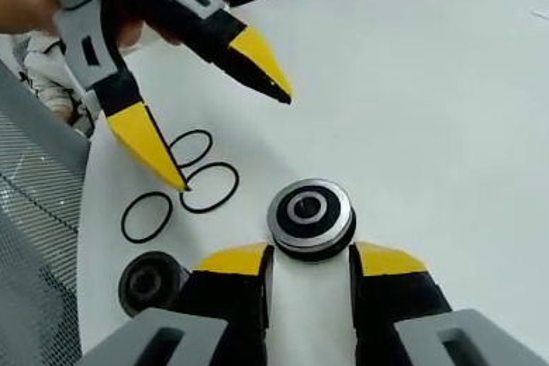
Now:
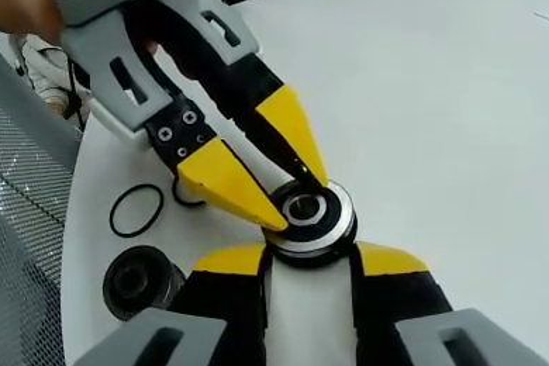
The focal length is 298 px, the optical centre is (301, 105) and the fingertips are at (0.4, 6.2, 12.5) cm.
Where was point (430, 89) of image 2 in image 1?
[425, 93]
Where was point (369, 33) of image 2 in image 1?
[367, 35]
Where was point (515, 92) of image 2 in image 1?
[510, 95]
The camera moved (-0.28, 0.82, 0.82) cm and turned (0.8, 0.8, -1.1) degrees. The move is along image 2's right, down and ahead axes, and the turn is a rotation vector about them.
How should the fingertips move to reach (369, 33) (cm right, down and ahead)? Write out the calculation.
In image 1: (367, 35)
Lens distortion: small
Without the rotation = (367, 35) rotated by (-0.8, -0.8, 1.1) degrees = (364, 41)
Disparity in y = 41 - 33 = 8 px, too small to triangulate
Depth by eye ~ 32.5 cm
Right of the camera ~ 7.7 cm
Down from the camera ~ -8.2 cm
From the fingertips = (right, down, depth) - fingertips = (7.7, -8.2, 32.5) - (0.4, 6.2, 12.5) = (7.3, -14.4, 20.0) cm
Between the fingers? no
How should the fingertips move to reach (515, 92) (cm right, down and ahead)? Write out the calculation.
In image 1: (510, 95)
Lens distortion: too large to triangulate
Depth by eye ~ 18.8 cm
Right of the camera ~ 16.6 cm
Down from the camera ~ -1.0 cm
From the fingertips = (right, down, depth) - fingertips = (16.6, -1.0, 18.8) - (0.4, 6.2, 12.5) = (16.2, -7.2, 6.3) cm
Between the fingers? no
